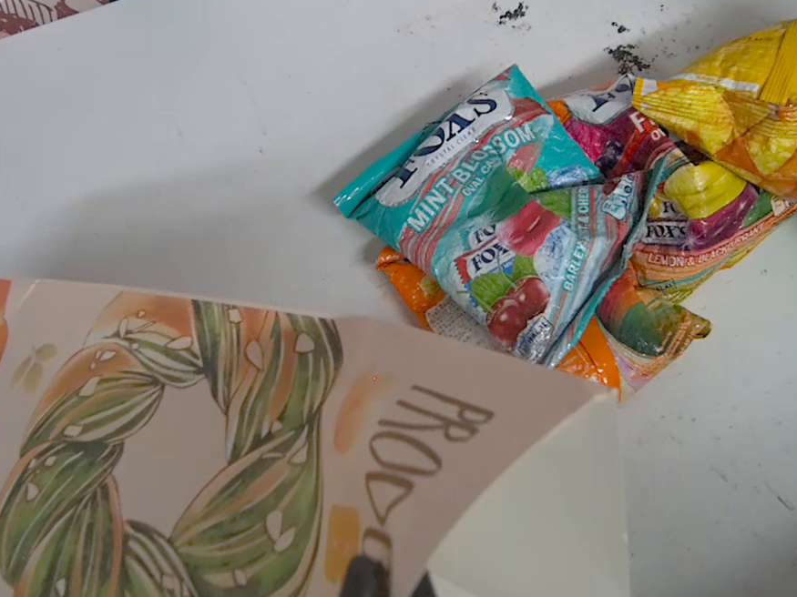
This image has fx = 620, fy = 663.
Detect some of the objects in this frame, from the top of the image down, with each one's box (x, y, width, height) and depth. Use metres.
- teal candy bag: [335, 66, 307, 298], 0.319 m
- orange candy bag: [376, 247, 334, 153], 0.298 m

